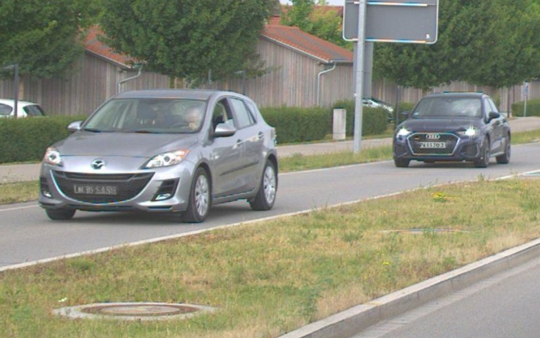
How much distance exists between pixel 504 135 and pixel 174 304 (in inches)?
1110

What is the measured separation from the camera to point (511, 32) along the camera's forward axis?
70625mm

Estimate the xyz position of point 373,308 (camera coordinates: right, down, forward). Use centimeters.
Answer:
(65, 86, 1411)

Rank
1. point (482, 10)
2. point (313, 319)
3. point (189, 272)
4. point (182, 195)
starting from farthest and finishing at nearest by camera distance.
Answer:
1. point (482, 10)
2. point (182, 195)
3. point (189, 272)
4. point (313, 319)

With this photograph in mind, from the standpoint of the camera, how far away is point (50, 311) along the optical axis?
14479mm

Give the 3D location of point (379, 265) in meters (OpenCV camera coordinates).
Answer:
(0.85, 0.74, 17.54)

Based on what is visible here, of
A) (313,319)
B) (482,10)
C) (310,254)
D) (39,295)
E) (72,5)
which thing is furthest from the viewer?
(482,10)

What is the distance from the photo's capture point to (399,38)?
5927cm

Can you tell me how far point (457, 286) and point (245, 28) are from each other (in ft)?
110

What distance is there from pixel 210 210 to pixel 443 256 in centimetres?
664

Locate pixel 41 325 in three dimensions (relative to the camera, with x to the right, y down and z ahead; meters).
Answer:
(-1.24, 0.84, 12.40)

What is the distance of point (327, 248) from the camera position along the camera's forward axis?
1936cm

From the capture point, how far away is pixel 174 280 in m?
16.4

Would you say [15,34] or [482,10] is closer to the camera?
[15,34]

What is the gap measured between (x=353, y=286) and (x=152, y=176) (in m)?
9.15

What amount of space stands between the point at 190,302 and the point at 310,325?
2385 mm

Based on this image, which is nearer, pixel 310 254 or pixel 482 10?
pixel 310 254

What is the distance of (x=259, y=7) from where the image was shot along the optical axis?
159 ft

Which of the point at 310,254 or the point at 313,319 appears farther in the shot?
the point at 310,254

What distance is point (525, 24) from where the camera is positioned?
71.2m

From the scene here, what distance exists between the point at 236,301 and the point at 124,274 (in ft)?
6.23

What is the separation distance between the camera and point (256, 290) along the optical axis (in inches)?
624

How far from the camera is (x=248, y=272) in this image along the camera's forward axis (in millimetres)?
16877
